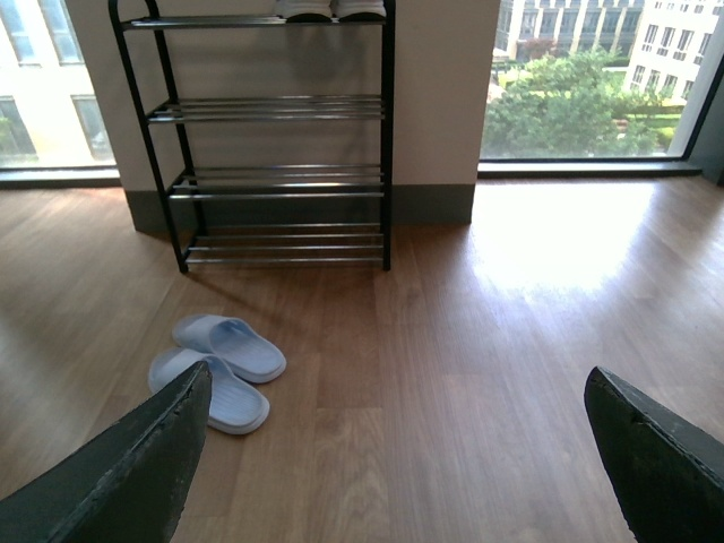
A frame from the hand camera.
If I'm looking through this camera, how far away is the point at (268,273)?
1.100 m
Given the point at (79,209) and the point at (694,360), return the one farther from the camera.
the point at (79,209)
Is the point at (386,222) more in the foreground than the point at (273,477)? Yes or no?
no
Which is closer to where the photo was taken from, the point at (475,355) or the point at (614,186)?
the point at (475,355)
